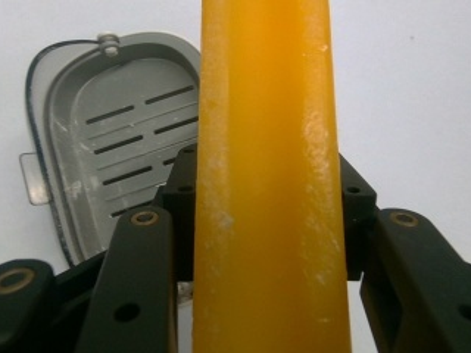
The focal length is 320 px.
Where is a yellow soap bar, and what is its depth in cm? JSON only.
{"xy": [271, 300], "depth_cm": 6.8}
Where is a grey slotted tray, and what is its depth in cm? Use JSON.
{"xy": [115, 128], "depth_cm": 15.8}
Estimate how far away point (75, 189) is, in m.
0.15
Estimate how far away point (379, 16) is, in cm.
25.1
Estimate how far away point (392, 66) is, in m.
0.24
